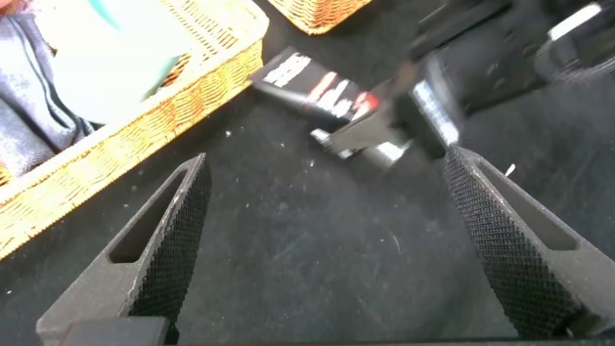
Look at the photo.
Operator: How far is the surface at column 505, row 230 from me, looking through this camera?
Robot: 8.5 centimeters
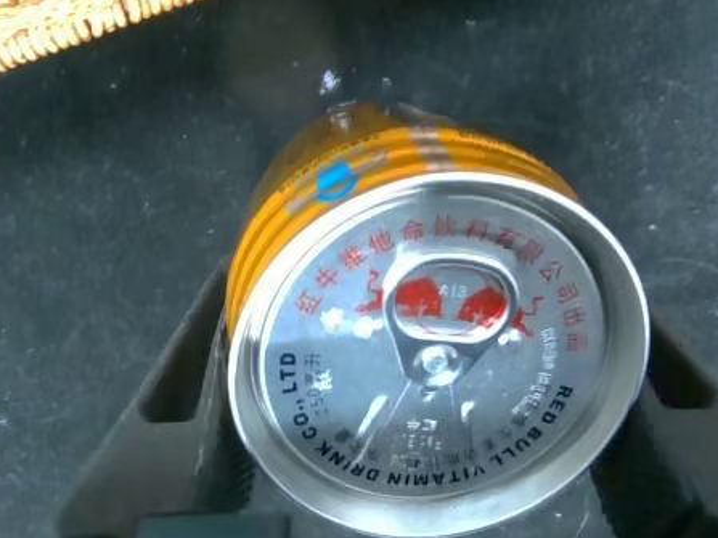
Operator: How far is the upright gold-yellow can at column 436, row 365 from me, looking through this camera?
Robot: 8.0 centimeters
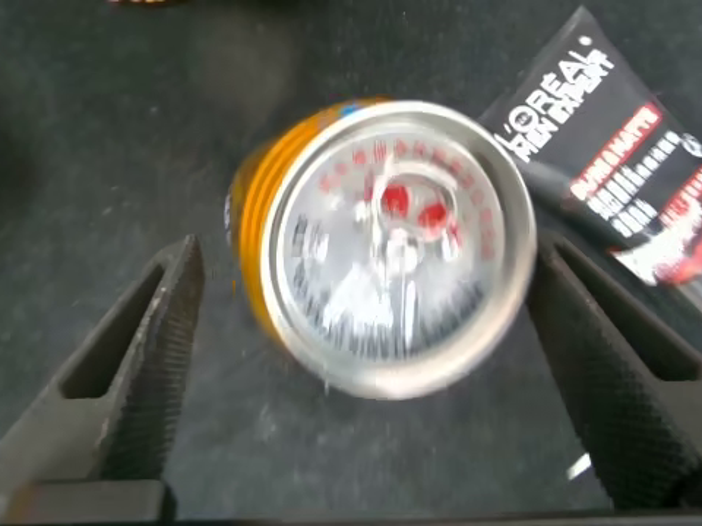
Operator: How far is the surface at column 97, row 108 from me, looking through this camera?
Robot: 14.6 centimeters
